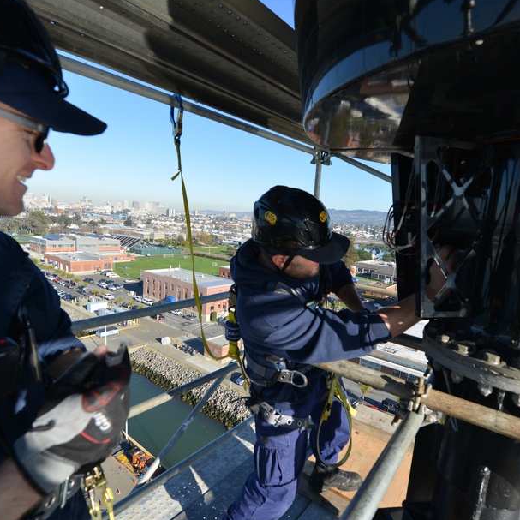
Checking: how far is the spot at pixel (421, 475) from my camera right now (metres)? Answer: Approximately 1.451 m.
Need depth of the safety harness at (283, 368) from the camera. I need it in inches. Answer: Approximately 66.8 in.
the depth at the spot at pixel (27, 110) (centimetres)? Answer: Approximately 94.6 cm.
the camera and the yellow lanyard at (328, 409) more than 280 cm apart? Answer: Nope.
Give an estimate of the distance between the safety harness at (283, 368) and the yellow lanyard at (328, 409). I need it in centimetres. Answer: Approximately 40.2 cm.
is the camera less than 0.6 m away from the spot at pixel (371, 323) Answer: Nope.
